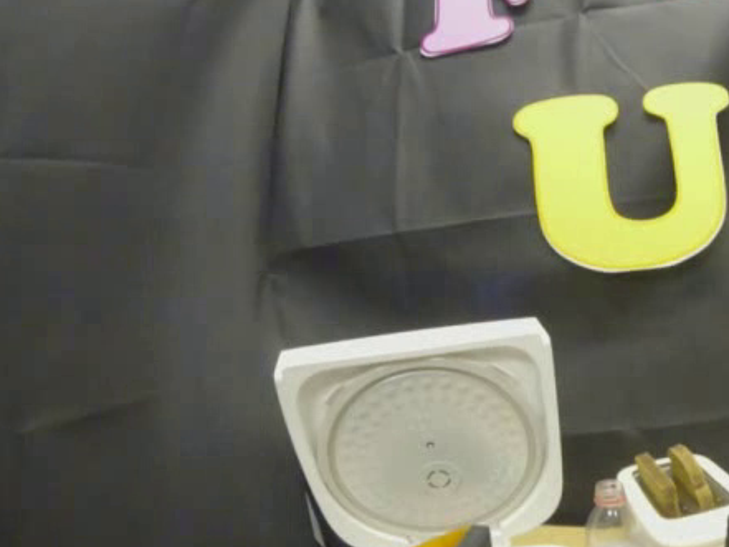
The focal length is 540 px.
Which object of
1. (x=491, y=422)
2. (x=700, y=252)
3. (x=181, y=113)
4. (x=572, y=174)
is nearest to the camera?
(x=491, y=422)

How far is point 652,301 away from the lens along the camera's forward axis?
2.424 feet

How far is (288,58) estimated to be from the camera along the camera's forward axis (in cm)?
116.3

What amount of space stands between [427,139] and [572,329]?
479mm

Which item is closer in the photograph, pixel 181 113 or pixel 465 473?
pixel 465 473

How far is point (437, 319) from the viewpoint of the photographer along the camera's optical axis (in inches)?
36.73

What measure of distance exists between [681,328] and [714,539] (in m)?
0.423

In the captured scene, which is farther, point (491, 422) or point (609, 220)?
point (609, 220)

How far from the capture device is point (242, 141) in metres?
1.065

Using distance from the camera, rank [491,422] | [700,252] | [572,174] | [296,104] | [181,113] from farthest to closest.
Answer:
[296,104], [181,113], [572,174], [700,252], [491,422]

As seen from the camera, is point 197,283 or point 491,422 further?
point 197,283

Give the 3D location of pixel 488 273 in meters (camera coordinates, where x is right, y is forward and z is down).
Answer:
(0.213, 0.888, 0.000)

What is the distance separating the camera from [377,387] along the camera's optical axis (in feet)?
1.560

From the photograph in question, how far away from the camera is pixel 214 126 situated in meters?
1.009

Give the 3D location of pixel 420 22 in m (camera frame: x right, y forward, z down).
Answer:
(0.066, 1.012, -0.596)

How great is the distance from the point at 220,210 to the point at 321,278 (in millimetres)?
254

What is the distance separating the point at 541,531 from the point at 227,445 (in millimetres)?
598

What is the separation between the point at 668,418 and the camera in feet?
2.354

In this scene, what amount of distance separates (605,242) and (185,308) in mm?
738

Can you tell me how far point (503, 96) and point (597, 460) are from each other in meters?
0.759

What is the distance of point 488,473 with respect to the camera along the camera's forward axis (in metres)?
0.500

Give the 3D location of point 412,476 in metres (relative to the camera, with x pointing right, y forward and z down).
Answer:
(0.034, 0.507, 0.232)

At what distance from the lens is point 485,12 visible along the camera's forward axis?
94.3cm
